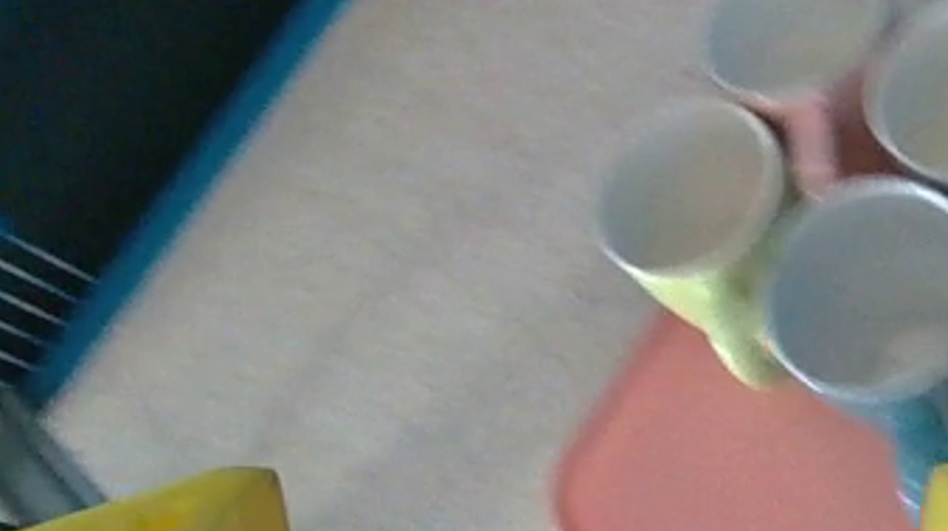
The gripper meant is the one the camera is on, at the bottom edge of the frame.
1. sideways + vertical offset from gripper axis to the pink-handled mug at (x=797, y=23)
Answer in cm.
Right: 8.7 cm and down: 10.3 cm.
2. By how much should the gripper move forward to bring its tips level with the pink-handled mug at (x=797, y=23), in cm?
37.4 cm.
